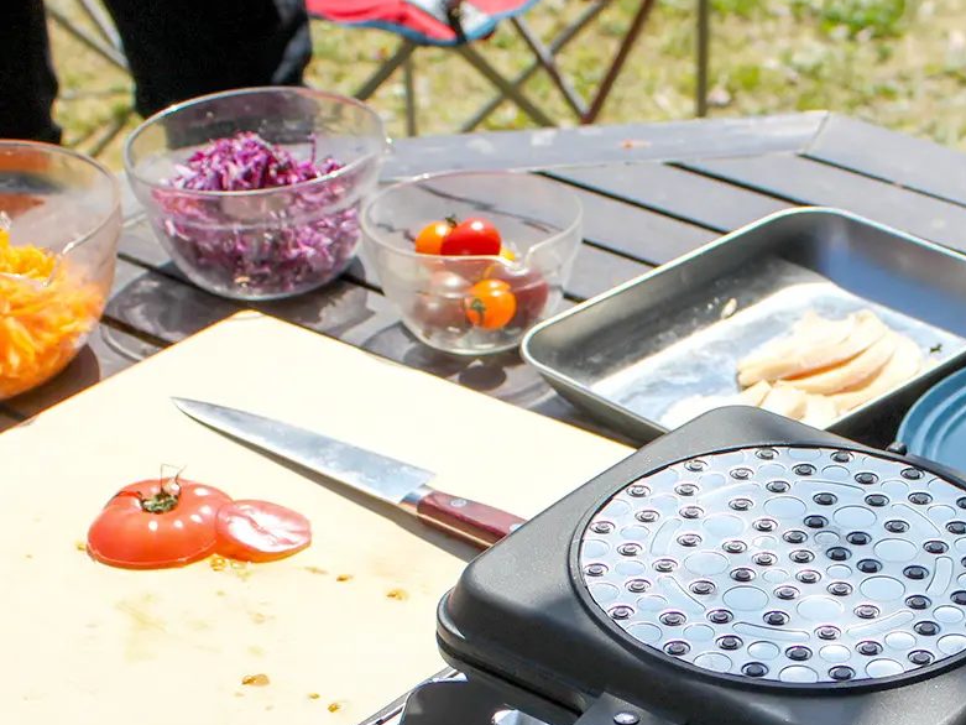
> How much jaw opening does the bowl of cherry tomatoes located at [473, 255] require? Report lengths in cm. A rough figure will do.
Somewhere near 11 cm.
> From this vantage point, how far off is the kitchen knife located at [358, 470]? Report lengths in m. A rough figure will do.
That's 1.17 m.
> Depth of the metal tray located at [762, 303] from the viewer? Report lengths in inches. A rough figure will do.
Roughly 53 in from the viewpoint.
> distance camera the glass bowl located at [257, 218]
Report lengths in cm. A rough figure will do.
132 cm.
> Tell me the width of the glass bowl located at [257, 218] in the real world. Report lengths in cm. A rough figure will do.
Around 13 cm, I'd say.
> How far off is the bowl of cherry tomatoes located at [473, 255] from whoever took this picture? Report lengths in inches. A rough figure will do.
About 52 in.
